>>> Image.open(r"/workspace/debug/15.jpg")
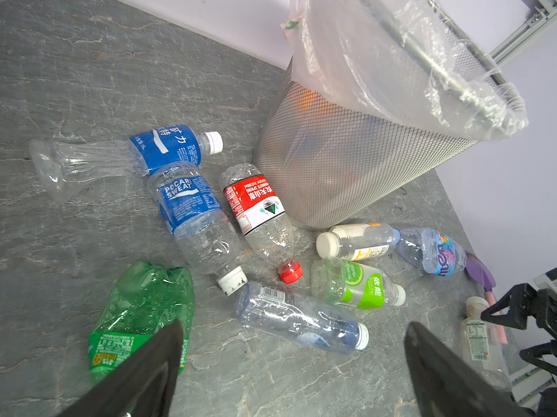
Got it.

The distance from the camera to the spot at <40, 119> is 30.4 cm.
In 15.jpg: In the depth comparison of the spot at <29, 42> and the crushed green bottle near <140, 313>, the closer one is the crushed green bottle near <140, 313>.
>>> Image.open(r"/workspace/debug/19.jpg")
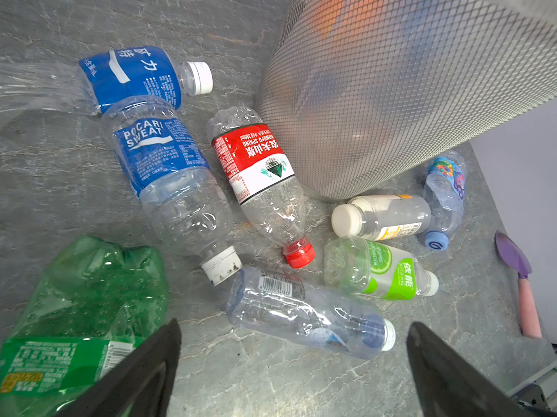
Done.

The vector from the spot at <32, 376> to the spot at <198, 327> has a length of 10.2 cm.
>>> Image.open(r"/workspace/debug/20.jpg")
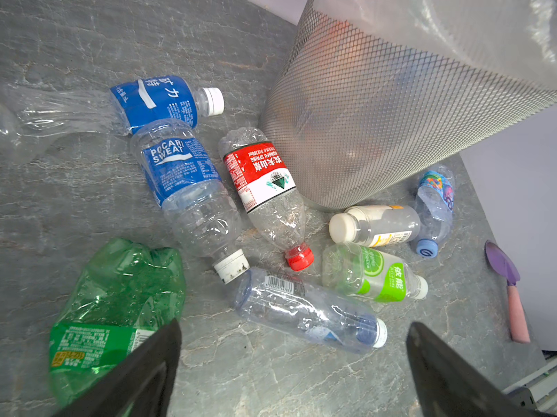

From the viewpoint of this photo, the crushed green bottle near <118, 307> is 19.6 cm away.
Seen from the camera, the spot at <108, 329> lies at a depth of 19.3 cm.
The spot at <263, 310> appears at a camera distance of 22.2 cm.
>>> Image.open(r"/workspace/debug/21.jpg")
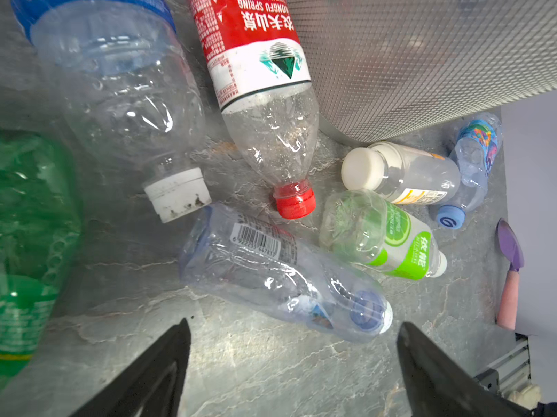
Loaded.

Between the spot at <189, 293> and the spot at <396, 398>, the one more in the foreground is the spot at <189, 293>.
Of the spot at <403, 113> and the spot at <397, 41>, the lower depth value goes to the spot at <397, 41>.
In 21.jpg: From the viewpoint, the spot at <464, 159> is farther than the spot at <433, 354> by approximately 25.4 cm.
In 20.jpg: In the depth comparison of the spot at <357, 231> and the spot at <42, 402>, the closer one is the spot at <42, 402>.
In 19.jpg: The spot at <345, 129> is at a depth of 21.4 cm.
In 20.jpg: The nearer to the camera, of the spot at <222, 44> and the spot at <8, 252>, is the spot at <8, 252>.
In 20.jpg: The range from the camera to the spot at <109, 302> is 19.3 cm.
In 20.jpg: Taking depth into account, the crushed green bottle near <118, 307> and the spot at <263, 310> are 11.8 cm apart.
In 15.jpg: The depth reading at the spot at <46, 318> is 23.1 cm.
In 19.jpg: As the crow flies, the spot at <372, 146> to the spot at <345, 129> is 2.8 cm.
